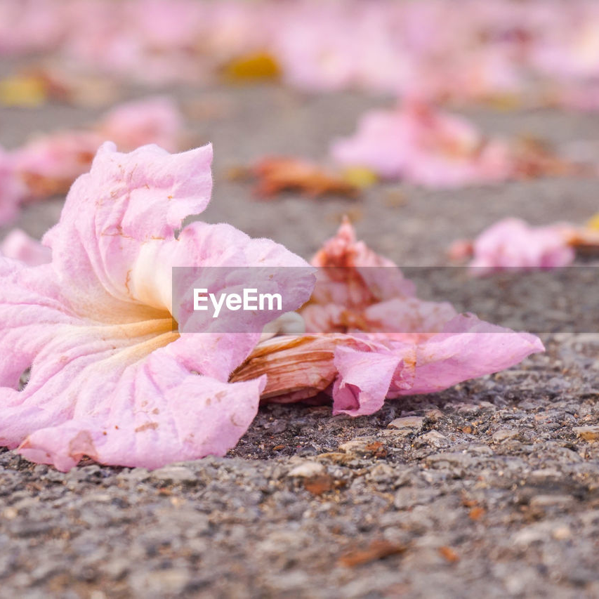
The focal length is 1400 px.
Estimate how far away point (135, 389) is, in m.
0.184
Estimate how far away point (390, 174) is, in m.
0.407
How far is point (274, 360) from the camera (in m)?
0.199
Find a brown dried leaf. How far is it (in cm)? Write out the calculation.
Pixel: (299, 179)
Endpoints: (252, 172), (359, 188)
Apparent span = sqrt((359 - 252)**2 + (188 - 172)**2) = 108 px
True span ~ 3.0 cm
Depth = focal length * true span / apparent span = 1400 * 3.0 / 108 = 38.9 cm
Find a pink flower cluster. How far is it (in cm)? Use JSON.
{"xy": [140, 336], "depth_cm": 19.5}
